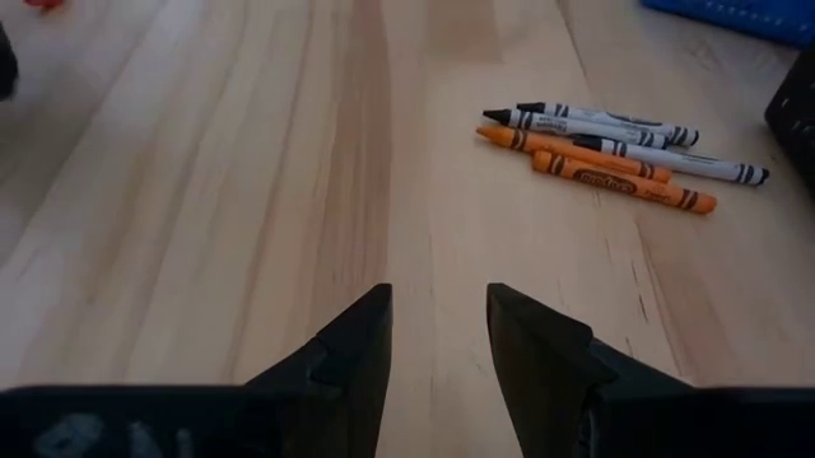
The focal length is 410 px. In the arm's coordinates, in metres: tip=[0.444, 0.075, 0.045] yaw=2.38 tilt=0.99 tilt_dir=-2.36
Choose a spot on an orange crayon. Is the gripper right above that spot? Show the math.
Orange crayon: at (522, 140)
Where the gripper would land: (435, 362)
Error right in the picture ≈ 0.045 m
Error up in the picture ≈ 0.104 m
Picture right, in the arm's axes = (cos(yaw), sin(yaw)) = (cos(2.38), sin(2.38)) = (-0.724, 0.690)
Picture up, in the arm's axes = (-sin(yaw), cos(yaw)) = (-0.690, -0.724)
Move = error right × picture right + error up × picture up = 0.045 × (-0.724, 0.690) + 0.104 × (-0.690, -0.724) = (-0.104, -0.044) m
Target = tip + move = (0.444, 0.075) + (-0.104, -0.044) = (0.340, 0.031) m
Distance to move = √((-0.104)² + (-0.044)²) = 0.113 m
Lined up (within 0.02 m)? 0.113 ≥ 0.02, so no
